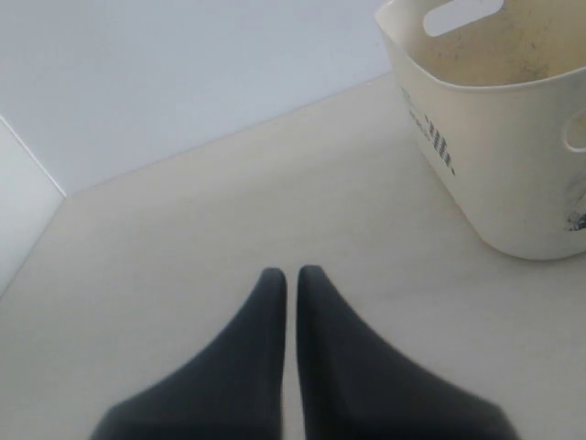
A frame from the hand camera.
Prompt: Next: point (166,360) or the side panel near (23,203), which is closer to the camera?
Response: point (166,360)

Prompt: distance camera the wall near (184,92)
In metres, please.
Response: approximately 0.670 m

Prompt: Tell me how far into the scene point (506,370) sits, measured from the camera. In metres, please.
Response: approximately 0.276 m

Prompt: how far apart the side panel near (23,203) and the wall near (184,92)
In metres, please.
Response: approximately 0.293 m

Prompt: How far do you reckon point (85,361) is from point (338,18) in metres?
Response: approximately 0.509 m

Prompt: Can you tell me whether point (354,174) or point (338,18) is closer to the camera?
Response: point (354,174)

